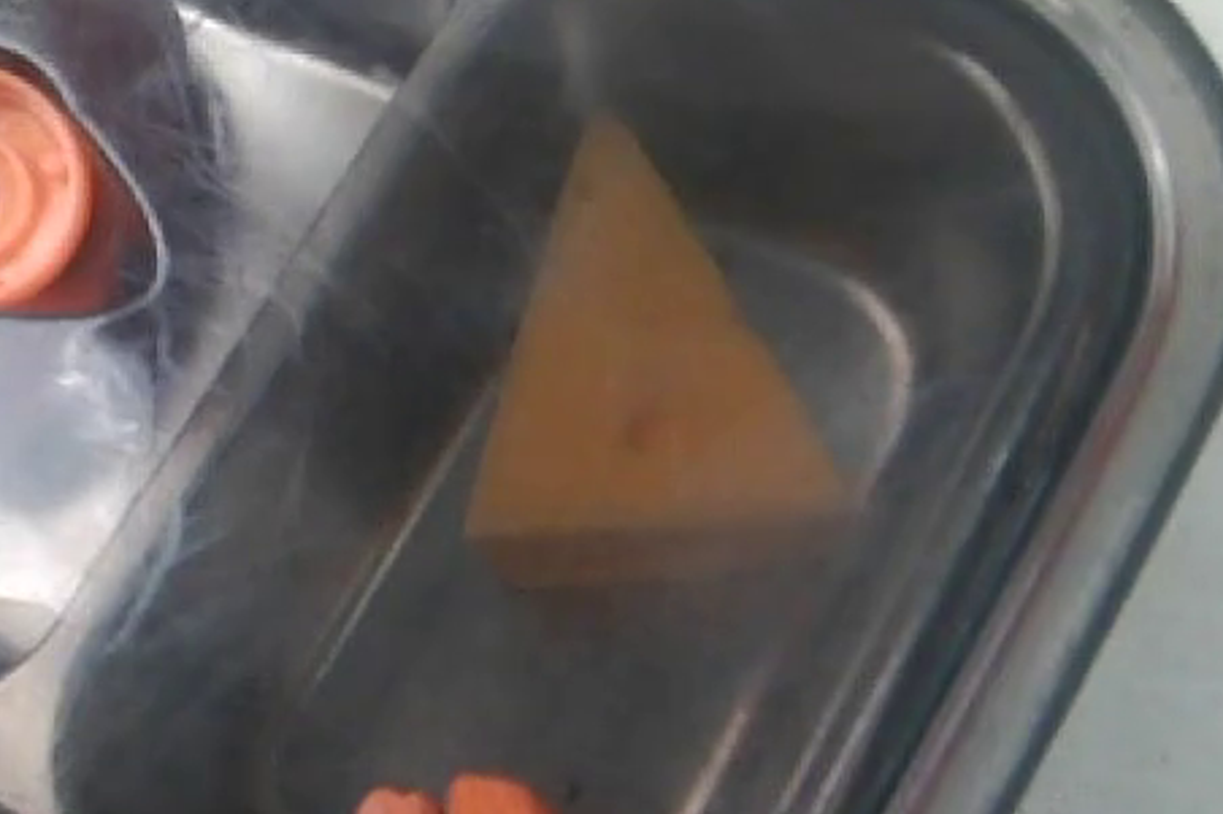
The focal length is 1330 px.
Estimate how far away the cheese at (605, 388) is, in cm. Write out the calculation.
Physical size ≈ 4.1 cm
Opposite edges: (482, 466), (737, 307)
Size in pixels = sqrt((737 - 482)^2 + (466 - 307)^2) = 301 px
Distance = focal length * physical size / size in pixels = 1330 * 4.1 / 301 = 18.1 cm
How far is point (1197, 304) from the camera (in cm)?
12.4
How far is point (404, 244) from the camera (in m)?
0.19
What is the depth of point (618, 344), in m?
0.18
